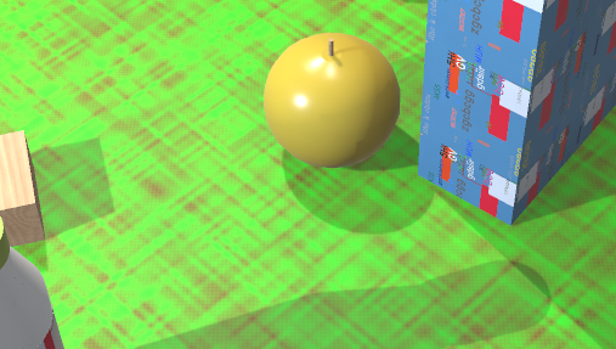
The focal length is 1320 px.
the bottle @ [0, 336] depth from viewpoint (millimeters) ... 516
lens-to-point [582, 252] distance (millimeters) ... 667
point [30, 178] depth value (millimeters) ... 668
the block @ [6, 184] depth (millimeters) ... 665
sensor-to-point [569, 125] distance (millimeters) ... 679
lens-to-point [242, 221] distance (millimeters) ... 685
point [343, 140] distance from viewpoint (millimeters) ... 667
